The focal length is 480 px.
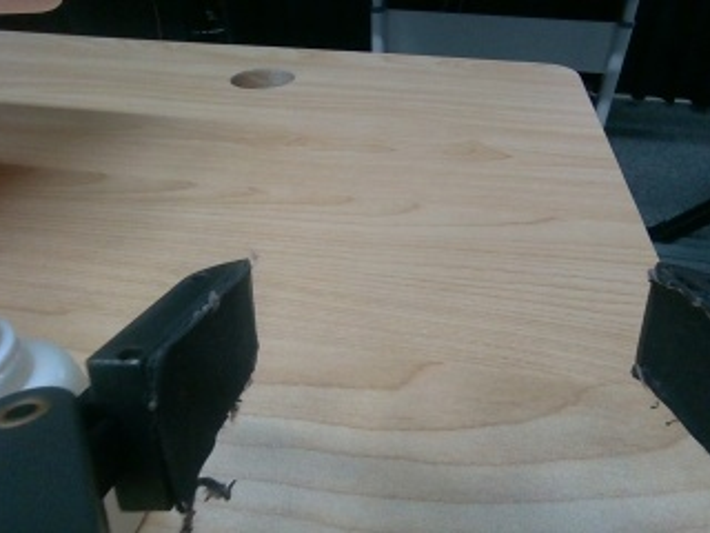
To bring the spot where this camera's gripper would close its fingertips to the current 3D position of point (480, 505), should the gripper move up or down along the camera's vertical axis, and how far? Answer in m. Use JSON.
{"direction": "down", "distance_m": 0.052}

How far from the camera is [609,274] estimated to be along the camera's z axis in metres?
0.188

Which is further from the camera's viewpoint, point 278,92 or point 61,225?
point 278,92

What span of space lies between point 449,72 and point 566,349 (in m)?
0.298

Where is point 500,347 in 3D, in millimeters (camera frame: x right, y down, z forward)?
(50, 28, 160)

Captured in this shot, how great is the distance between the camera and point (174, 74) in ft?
1.290

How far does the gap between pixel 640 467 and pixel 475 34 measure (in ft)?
4.163

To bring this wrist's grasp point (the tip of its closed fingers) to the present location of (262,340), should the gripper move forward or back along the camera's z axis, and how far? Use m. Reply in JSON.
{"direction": "forward", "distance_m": 0.057}

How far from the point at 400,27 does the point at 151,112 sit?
3.479 feet

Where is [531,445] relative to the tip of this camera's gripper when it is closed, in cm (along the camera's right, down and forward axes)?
(3.1, 4.2, 2.1)

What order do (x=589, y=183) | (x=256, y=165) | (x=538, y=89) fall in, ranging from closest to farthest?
(x=589, y=183)
(x=256, y=165)
(x=538, y=89)

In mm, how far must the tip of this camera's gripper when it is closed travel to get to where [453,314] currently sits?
66

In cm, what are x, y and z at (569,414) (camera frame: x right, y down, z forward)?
(6.4, 4.4, 13.9)

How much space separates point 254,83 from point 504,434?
33.2 centimetres

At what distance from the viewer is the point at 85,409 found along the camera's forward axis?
67 mm

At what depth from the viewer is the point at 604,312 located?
171 mm

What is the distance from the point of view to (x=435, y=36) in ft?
4.009

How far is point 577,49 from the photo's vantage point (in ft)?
3.816

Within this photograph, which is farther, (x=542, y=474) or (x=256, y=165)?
(x=256, y=165)

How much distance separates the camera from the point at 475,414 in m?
0.141

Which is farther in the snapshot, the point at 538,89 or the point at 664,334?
the point at 538,89

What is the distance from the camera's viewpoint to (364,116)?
1.053 feet

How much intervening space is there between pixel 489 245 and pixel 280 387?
108 mm

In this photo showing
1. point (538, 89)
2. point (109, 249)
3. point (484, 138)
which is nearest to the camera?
point (109, 249)

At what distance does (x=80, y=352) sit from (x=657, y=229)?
1141 millimetres

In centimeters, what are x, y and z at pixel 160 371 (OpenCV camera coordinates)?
(-2.6, 1.4, 6.7)

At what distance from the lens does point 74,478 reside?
0.053 m
